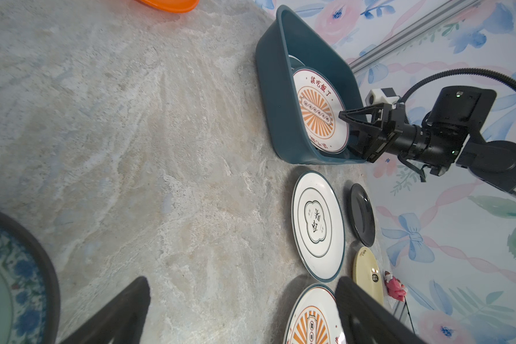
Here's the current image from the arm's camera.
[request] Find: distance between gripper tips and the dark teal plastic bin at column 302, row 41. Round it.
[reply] 17 in
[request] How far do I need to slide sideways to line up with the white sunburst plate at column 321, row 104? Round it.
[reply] 6 in to the right
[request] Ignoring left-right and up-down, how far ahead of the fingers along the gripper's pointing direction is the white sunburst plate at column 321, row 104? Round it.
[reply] 15 in
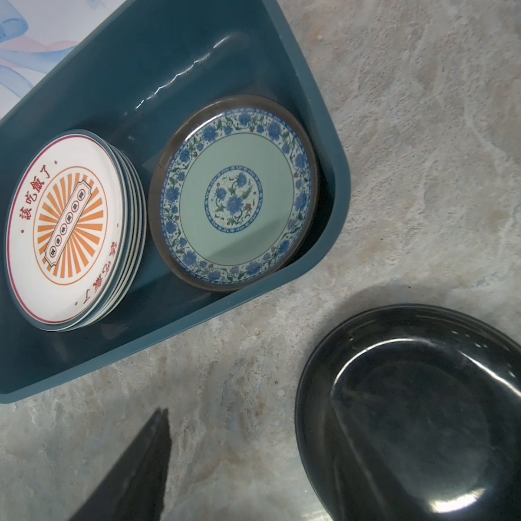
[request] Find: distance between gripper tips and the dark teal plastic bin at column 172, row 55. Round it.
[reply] 12 in
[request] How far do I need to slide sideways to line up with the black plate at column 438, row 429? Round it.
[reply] 5 in to the right
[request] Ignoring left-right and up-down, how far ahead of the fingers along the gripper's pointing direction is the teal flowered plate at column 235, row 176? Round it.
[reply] 7 in
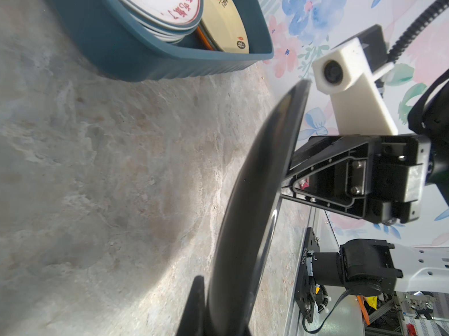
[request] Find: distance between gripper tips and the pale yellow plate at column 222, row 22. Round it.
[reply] 15 in
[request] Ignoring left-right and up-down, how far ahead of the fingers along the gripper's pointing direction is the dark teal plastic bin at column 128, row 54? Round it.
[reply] 4 in
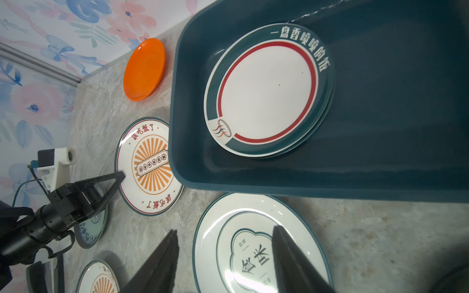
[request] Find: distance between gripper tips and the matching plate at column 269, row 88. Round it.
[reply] 8 in
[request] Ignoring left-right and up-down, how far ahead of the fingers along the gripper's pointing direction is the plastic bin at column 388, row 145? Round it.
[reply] 4 in
